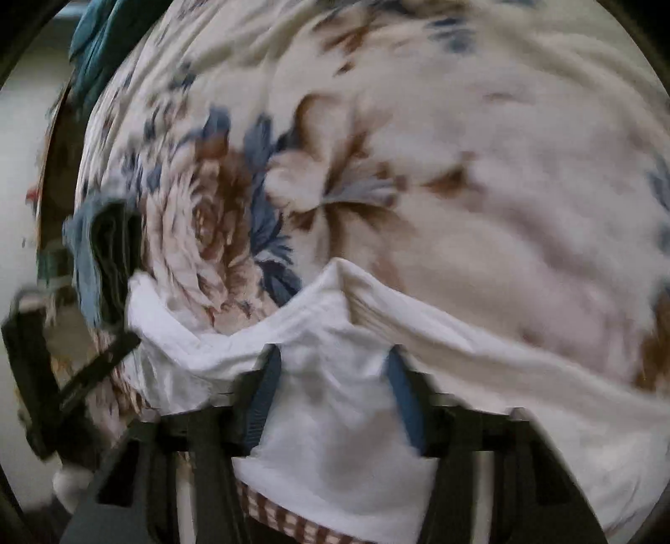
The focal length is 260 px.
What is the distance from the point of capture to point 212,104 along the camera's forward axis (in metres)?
0.185

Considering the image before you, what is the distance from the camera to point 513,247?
11.3cm

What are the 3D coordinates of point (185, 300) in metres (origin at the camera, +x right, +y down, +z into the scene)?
(-0.152, 0.016, 0.231)

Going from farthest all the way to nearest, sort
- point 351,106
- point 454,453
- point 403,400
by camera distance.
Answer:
1. point 351,106
2. point 403,400
3. point 454,453

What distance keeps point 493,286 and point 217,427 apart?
0.141 metres

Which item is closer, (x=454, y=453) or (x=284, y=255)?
(x=454, y=453)

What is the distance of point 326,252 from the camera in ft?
0.518

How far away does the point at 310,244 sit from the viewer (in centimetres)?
16.2

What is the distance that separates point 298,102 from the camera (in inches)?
5.88

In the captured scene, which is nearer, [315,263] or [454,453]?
[454,453]

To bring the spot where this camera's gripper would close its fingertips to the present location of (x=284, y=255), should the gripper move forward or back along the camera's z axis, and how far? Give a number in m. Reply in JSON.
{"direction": "forward", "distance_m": 0.043}

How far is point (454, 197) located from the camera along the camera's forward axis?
12.2cm

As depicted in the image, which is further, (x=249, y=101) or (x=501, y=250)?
(x=249, y=101)

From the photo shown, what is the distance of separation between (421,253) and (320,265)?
0.062 meters

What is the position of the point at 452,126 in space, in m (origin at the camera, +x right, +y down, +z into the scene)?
(0.065, -0.087, 0.113)

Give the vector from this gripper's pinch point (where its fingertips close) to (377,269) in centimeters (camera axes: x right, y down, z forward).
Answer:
(2.3, -4.5, 1.7)

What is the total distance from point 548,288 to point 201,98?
0.335 meters

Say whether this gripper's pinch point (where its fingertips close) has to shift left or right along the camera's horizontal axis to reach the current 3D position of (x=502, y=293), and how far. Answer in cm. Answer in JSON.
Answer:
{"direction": "right", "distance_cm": 9.0}

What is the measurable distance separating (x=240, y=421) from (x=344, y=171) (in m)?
0.138

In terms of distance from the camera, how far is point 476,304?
12.7 cm

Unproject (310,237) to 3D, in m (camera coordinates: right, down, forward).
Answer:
(-0.015, -0.030, 0.161)

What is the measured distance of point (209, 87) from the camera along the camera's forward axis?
184 mm

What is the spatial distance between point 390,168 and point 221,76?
20.6cm

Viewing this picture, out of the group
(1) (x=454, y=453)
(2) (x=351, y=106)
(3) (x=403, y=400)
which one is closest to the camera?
(1) (x=454, y=453)

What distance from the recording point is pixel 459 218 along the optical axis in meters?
0.123

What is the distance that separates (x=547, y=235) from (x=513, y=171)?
0.039 metres

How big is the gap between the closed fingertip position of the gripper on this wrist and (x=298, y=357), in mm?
33
